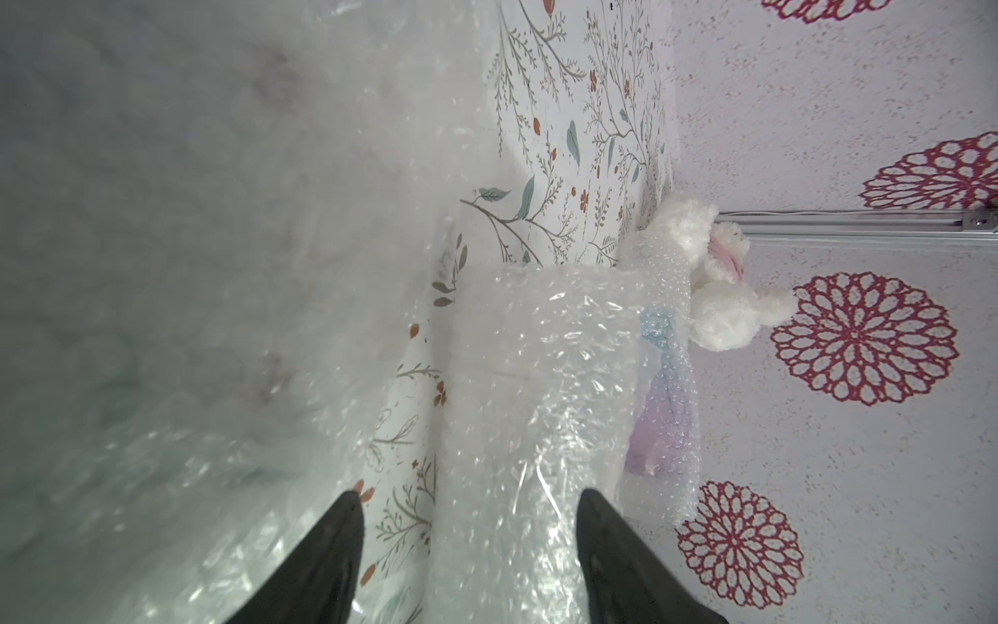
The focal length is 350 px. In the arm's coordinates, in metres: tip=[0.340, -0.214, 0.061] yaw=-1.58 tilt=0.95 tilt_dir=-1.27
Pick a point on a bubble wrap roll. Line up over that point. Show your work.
Bubble wrap roll: pixel (556, 315)
Going straight down, the gripper lands at: (359, 439)
Error right in the image ≈ 0.050 m
Error up in the image ≈ 0.040 m
Image right, in the arm's axes = (cos(yaw), sin(yaw)) = (cos(-1.58), sin(-1.58)) = (-0.009, -1.000)
Image up, in the arm's axes = (-sin(yaw), cos(yaw)) = (1.000, -0.009)
Move = error right × image right + error up × image up = 0.050 × (-0.009, -1.000) + 0.040 × (1.000, -0.009) = (0.040, -0.050) m
Goal = tip + move = (0.340, -0.214) + (0.040, -0.050) = (0.380, -0.264) m
Length of the move = √(0.040² + (-0.050)²) = 0.064 m
Lined up before the move (within 0.02 m)? 0.064 ≥ 0.02, so no
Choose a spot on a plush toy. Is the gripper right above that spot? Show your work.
Plush toy: pixel (729, 308)
Going straight down, the gripper lands at: (359, 439)
Error right in the image ≈ 0.374 m
Error up in the image ≈ -0.010 m, after correcting for the viewing angle (in raw pixels, the point is above the landing spot)
Image right, in the arm's axes = (cos(yaw), sin(yaw)) = (cos(-1.58), sin(-1.58)) = (-0.009, -1.000)
Image up, in the arm's axes = (-sin(yaw), cos(yaw)) = (1.000, -0.009)
Move = error right × image right + error up × image up = 0.374 × (-0.009, -1.000) + (-0.010) × (1.000, -0.009) = (-0.013, -0.374) m
Goal = tip + move = (0.340, -0.214) + (-0.013, -0.374) = (0.327, -0.588) m
Length of the move = √((-0.013)² + (-0.374)²) = 0.374 m
Lined up (within 0.02 m)? 0.374 ≥ 0.02, so no
